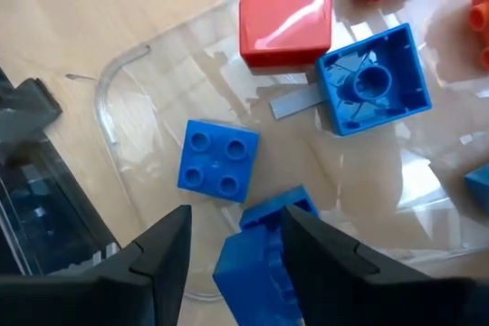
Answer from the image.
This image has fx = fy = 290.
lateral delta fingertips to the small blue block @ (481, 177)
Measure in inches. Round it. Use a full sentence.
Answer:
For the fingers to line up with the small blue block @ (481, 177), the hand should shift 4 inches to the right.
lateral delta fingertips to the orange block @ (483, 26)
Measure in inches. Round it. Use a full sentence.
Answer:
For the fingers to line up with the orange block @ (483, 26), the hand should shift 4 inches to the right.
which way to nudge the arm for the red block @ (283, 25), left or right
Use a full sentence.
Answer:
To line up with the red block @ (283, 25), the gripper must shift right.
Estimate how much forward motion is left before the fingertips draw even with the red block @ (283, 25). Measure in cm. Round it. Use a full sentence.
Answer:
Counting only the direction the gripper points, the red block @ (283, 25) is ahead of the jaw tips by 2 centimeters.
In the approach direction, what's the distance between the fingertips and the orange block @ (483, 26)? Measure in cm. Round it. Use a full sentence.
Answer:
For the fingertips to be even with the orange block @ (483, 26), the arm must advance 3 centimeters.
